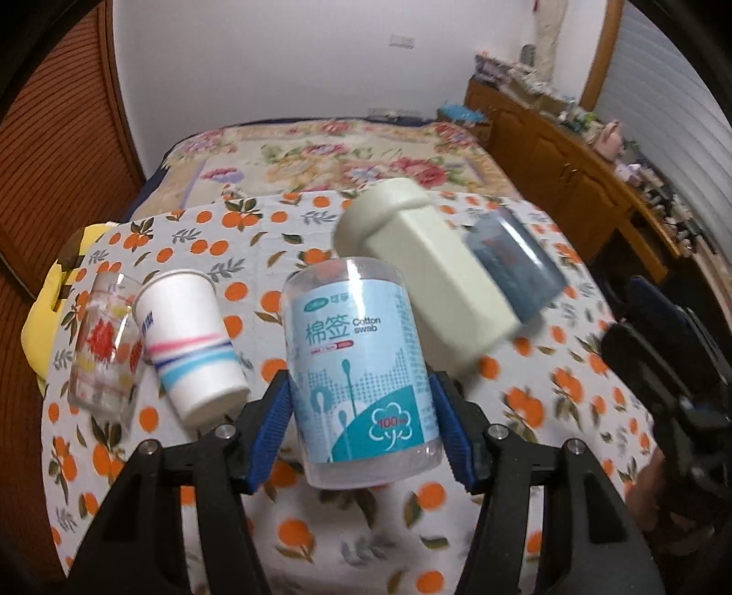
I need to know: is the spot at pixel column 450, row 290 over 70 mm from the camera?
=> Yes.
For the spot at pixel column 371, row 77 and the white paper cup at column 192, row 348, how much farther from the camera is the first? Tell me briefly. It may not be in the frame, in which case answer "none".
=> Something like 1365 mm.
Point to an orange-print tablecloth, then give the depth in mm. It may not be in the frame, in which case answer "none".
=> column 320, row 527, 136 mm
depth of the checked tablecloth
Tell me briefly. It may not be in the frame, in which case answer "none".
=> none
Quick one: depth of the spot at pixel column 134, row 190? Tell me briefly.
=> That's 775 mm.
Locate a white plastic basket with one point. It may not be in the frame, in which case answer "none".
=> none
